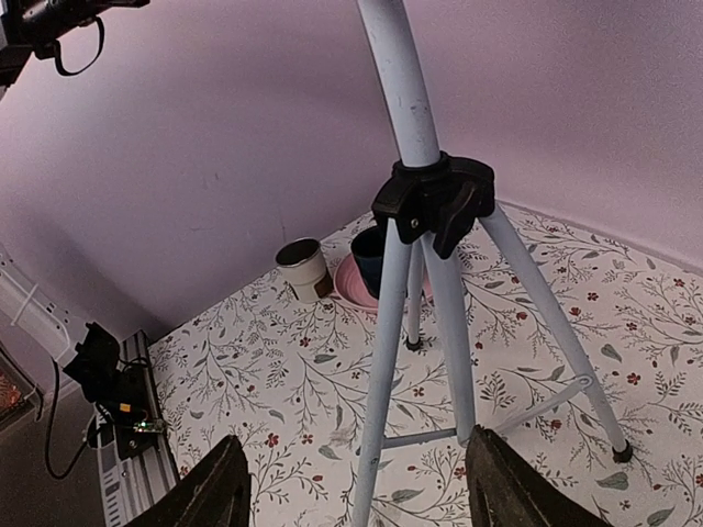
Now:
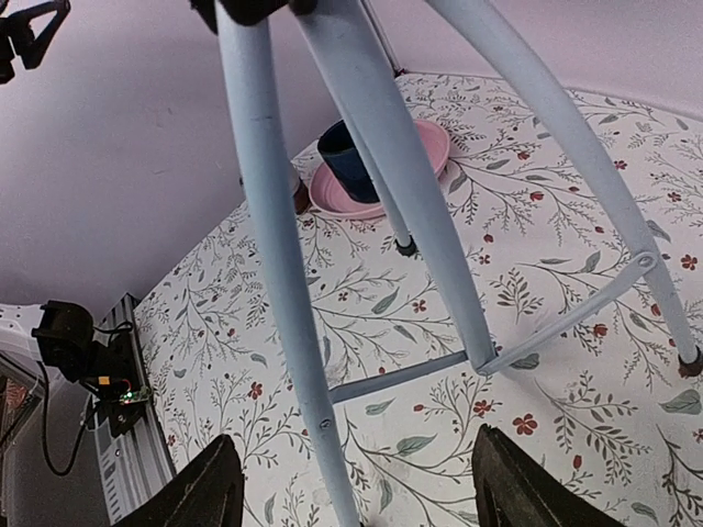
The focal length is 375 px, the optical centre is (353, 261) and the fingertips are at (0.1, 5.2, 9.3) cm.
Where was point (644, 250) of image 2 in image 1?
[583, 374]
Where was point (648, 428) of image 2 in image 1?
[585, 496]
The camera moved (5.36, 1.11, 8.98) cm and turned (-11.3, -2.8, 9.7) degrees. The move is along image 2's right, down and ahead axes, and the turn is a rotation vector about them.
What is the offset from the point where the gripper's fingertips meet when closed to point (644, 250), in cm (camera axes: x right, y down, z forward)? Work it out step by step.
In image 1: (583, 374)
Lens distortion: too large to triangulate
Depth by eye ≈ 12.1 cm
Right of the camera ≈ 11.9 cm
Down from the camera ≈ -0.4 cm
Offset = (right, down, depth) − fingertips = (11.9, -0.4, 12.1) − (0.1, 5.2, 9.3) = (11.8, -5.6, 2.8) cm
If I closed now, would that point be between the fingertips? no
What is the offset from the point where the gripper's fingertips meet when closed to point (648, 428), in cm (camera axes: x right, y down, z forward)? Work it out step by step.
In image 1: (585, 496)
Lens distortion: too large to triangulate
Depth by eye ≈ 18.1 cm
Right of the camera ≈ 20.0 cm
Down from the camera ≈ 11.3 cm
Offset = (right, down, depth) − fingertips = (20.0, 11.3, 18.1) − (0.1, 5.2, 9.3) = (19.9, 6.1, 8.8) cm
If I closed now, would that point be between the fingertips? no
